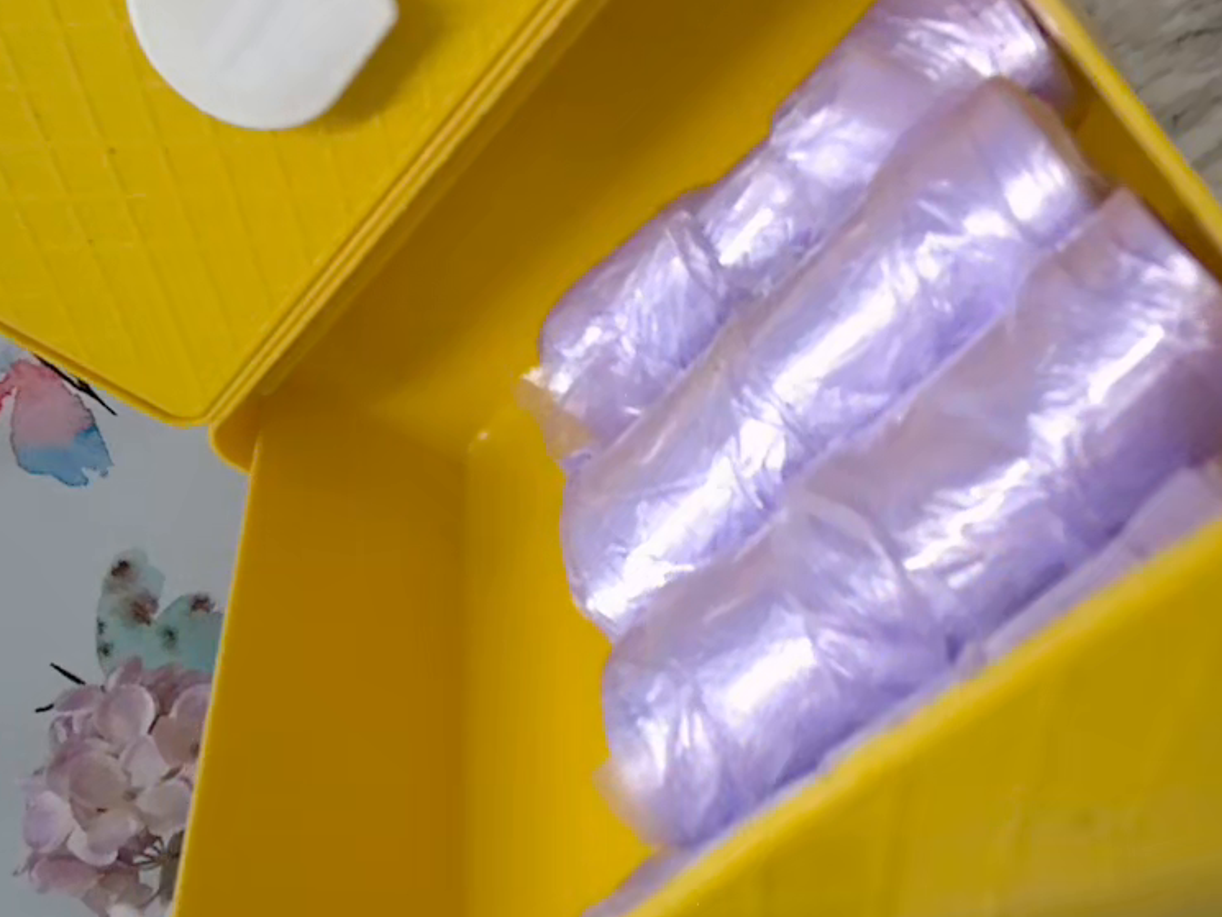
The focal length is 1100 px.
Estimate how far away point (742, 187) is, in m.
0.188
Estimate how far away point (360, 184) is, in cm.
20.2
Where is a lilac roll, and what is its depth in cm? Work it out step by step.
Position in the image: (980, 192)
Endpoints: (580, 604), (1057, 123)
Size in pixels = √((1057 - 580)² + (604 - 123)²) = 677 px
Real size ≈ 9.8 cm
Distance from the camera = focal length · real size / size in pixels = 1100 · 9.8 / 677 = 15.9 cm
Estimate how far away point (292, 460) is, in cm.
25.1
